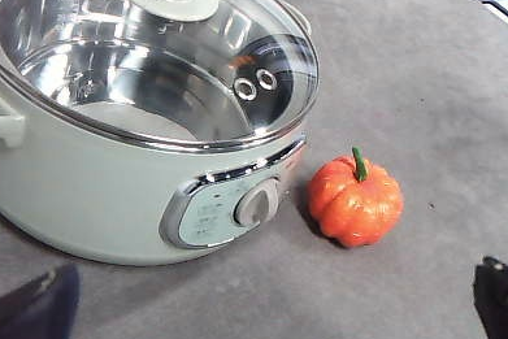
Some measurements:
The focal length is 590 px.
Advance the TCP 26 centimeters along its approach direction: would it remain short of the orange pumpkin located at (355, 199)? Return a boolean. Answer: True
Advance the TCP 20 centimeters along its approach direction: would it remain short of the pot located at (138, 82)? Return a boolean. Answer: True
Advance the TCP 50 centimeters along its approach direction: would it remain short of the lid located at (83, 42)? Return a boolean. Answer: False
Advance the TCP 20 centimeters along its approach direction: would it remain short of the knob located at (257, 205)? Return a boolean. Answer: True
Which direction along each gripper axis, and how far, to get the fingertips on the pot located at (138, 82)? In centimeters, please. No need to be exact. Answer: In the tool frame, the offset from the fingertips to the pot located at (138, 82) is 13 centimeters to the left, 5 centimeters down and 40 centimeters forward.
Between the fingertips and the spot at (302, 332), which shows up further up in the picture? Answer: The fingertips are further up in the picture.
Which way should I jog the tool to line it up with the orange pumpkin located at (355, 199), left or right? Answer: It's right for the orange pumpkin located at (355, 199).
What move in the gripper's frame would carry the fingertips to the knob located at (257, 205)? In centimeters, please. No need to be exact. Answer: The fingertips will meet the knob located at (257, 205) after a gripper-frame move of 1 centimeter to the left, 10 centimeters down and 24 centimeters forward.
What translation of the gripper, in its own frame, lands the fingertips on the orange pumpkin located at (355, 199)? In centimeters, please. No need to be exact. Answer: Shift 6 centimeters to the right, 13 centimeters down and 34 centimeters forward.
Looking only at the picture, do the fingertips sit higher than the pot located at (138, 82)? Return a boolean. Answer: False.
